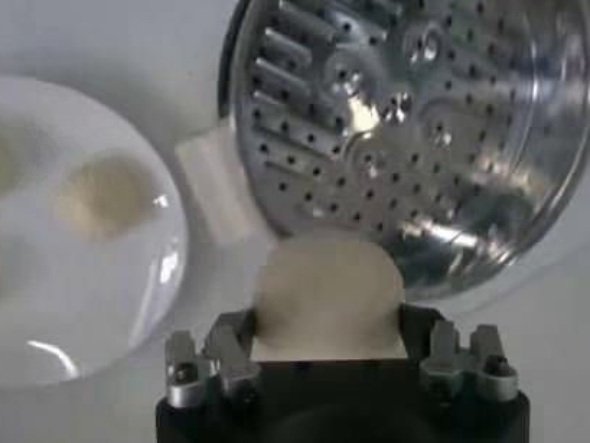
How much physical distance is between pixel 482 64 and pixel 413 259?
18.5 cm

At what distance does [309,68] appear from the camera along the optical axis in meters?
0.377

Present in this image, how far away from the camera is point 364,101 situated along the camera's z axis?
0.395 meters

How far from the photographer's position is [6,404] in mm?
546

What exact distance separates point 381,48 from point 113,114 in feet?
0.866

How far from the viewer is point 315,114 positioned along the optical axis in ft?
1.279

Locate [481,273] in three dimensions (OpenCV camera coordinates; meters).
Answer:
(0.151, 0.042, 0.378)

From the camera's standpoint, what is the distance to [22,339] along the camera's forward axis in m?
0.528

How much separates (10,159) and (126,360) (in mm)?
254

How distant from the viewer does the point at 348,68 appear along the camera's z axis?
38.5 cm

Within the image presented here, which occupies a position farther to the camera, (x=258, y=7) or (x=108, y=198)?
(x=108, y=198)

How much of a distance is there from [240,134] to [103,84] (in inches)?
9.33

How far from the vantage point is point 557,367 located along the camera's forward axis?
22.35 inches

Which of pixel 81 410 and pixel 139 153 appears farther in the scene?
pixel 81 410

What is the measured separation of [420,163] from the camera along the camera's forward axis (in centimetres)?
41.8

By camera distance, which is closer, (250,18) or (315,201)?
(250,18)

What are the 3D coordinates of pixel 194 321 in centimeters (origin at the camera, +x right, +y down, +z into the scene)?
(-11.9, 11.8, 57.3)

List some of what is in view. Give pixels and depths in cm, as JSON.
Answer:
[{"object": "plate", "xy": [162, 289], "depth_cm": 53.4}]
